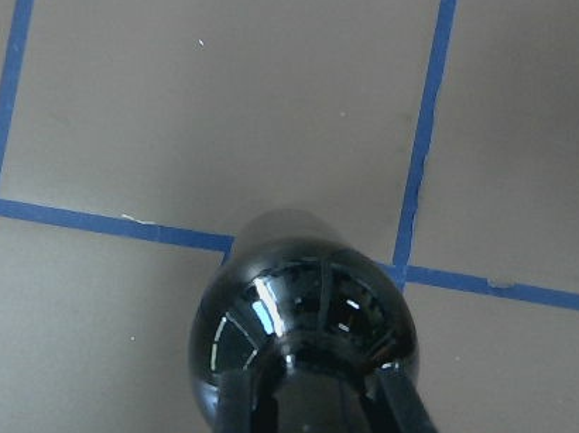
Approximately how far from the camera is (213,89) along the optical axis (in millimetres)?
375

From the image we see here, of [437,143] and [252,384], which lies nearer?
[252,384]

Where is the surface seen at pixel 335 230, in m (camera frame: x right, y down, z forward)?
(0.027, 0.008, 0.382)

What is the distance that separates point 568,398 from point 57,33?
0.37 metres

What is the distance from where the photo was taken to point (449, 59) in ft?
1.27

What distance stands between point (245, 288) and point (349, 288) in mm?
31

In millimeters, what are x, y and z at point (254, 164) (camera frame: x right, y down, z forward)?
(-20, -31, 380)

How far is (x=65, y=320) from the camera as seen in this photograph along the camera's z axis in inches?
14.76

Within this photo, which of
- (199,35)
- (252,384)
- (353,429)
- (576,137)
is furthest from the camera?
(576,137)

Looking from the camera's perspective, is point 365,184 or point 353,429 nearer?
point 353,429

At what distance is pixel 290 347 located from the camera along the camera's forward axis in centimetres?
17.9

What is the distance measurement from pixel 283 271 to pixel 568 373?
281mm

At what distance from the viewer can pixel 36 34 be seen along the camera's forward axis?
0.36 m

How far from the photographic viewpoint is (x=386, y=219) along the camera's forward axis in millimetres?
390

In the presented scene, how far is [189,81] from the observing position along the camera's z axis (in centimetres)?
37.4

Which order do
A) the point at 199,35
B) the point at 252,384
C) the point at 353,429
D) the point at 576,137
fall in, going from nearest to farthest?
1. the point at 353,429
2. the point at 252,384
3. the point at 199,35
4. the point at 576,137

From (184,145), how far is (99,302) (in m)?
0.10

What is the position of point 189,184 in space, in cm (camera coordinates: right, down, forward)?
(-5.8, -1.9, 37.7)

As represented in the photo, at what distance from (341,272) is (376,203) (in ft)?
0.64

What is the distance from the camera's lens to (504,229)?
1.306 feet

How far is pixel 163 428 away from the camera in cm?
38.4

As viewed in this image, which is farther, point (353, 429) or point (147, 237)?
point (147, 237)

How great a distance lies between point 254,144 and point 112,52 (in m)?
0.10
